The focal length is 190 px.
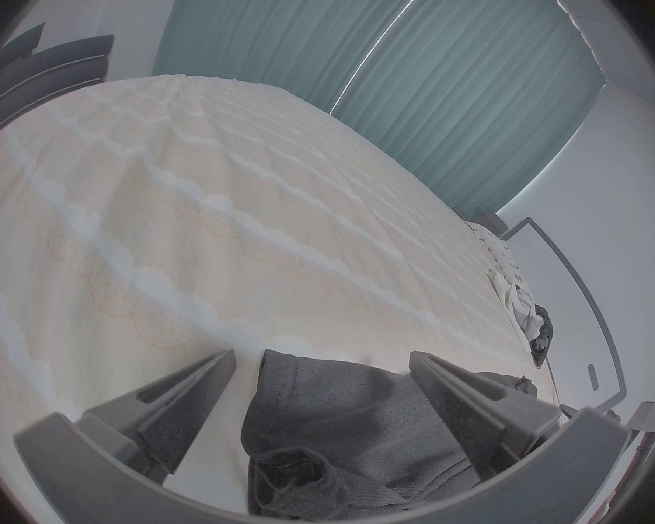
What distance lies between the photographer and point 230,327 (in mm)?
90

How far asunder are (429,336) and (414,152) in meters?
1.521

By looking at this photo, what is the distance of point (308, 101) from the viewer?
1.082 m

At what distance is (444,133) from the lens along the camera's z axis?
1.124 m

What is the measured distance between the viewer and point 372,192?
33.7cm

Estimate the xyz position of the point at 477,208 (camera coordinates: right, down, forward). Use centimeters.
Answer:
(144.9, -51.7, 153.0)

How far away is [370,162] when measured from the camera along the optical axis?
1.696 ft

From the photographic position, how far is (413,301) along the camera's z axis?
197 mm

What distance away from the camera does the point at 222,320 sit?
0.292ft

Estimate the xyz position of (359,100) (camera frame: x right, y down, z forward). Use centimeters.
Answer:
(22.3, -109.0, 105.1)

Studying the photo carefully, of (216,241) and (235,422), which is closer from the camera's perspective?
(235,422)

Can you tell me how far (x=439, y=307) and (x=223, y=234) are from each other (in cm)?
25.3

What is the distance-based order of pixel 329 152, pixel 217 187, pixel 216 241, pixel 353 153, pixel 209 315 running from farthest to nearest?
1. pixel 353 153
2. pixel 329 152
3. pixel 217 187
4. pixel 216 241
5. pixel 209 315

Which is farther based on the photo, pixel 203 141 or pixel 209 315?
pixel 203 141

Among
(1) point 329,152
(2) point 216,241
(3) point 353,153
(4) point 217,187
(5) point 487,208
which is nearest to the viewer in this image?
(2) point 216,241

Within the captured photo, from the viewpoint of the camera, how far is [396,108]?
1060 millimetres

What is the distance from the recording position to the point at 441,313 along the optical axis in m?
0.219

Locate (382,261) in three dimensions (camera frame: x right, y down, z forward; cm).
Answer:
(6.0, -0.1, 20.9)

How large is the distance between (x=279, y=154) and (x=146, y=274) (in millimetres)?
222

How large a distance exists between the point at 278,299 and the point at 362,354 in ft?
0.227

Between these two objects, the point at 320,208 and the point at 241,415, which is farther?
the point at 320,208

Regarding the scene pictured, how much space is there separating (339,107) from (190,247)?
1458 millimetres

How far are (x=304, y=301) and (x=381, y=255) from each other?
12.3 cm
